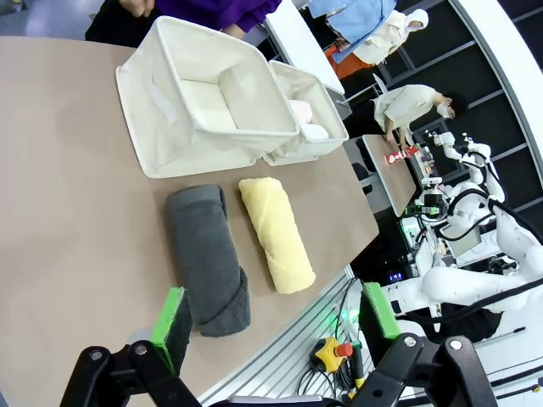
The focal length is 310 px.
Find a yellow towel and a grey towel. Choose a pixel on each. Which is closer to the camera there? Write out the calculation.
Yellow towel: at (275, 233), depth ~ 53.9 cm
Grey towel: at (207, 259), depth ~ 38.9 cm
Compare the depths: 38.9 < 53.9
Closer to the camera: grey towel
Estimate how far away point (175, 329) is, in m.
0.117
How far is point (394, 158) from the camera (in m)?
2.185
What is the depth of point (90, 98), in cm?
39.3
